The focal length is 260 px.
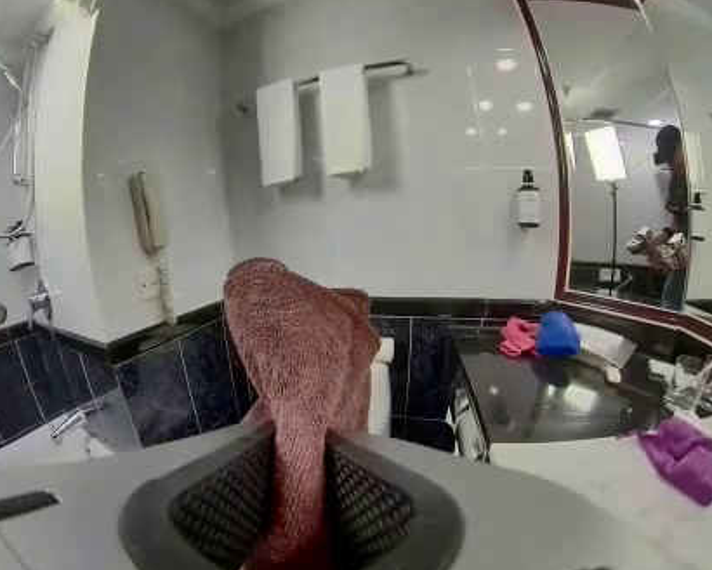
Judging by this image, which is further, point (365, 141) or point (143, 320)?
point (365, 141)

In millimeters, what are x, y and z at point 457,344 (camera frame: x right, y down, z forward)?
(288, 165, 728)

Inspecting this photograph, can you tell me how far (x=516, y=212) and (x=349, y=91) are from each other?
614mm

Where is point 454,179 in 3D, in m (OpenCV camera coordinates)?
(0.306, -0.316, 0.775)

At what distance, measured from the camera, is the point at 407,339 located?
899mm

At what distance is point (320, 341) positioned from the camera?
10.8 cm

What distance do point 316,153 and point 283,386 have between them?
0.884m

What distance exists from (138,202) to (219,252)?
390 mm

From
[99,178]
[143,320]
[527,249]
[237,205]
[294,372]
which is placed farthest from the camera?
[237,205]

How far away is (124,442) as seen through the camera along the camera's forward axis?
1.755ft

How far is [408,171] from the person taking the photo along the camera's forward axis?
2.603ft

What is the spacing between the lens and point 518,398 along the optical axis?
1.534ft

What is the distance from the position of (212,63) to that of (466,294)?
4.219 ft

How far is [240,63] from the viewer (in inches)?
31.32

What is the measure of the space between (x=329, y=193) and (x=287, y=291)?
2.629 ft

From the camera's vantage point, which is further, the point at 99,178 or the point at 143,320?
the point at 143,320

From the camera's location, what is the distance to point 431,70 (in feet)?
2.341

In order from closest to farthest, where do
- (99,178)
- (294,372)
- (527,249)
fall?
1. (294,372)
2. (99,178)
3. (527,249)

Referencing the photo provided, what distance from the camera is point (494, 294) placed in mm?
818

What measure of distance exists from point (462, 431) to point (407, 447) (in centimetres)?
57.2

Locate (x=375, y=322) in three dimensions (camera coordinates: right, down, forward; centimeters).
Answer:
(7.0, 12.8, 90.8)

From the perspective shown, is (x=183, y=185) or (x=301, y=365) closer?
(x=301, y=365)

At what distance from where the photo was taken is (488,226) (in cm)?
78.3
